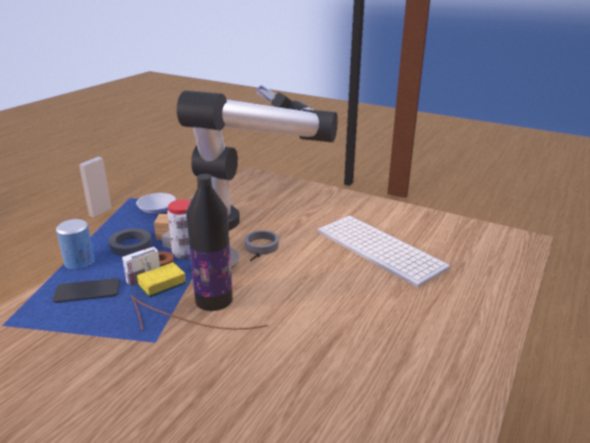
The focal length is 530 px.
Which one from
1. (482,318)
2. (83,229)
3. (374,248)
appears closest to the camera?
(482,318)

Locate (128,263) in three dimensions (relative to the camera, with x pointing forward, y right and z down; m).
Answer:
(1.250, -0.394, 0.099)

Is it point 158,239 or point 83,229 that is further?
point 158,239

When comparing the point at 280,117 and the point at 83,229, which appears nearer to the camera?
the point at 83,229

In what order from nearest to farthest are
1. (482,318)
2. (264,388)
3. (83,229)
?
(264,388), (482,318), (83,229)

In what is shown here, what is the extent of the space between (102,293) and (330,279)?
0.54m

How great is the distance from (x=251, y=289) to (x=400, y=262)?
1.270 feet

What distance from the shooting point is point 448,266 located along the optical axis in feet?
4.40

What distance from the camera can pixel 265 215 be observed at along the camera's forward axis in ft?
5.29

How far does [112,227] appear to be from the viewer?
5.046ft

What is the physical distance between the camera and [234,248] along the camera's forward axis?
4.535 ft

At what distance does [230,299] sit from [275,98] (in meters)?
0.77

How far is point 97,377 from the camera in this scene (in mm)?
1011

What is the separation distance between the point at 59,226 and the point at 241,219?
506mm

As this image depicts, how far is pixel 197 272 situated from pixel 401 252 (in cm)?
54.8

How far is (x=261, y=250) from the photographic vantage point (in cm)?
140.2

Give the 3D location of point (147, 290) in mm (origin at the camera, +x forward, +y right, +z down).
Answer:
(1228, -342, 160)

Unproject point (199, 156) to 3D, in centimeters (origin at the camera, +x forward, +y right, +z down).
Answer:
(143.7, -26.0, -17.7)

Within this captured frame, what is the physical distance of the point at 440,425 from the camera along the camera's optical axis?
91.7cm

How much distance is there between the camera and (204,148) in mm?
1399

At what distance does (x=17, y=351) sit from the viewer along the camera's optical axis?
3.530 feet

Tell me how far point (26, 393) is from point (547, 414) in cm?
184.0
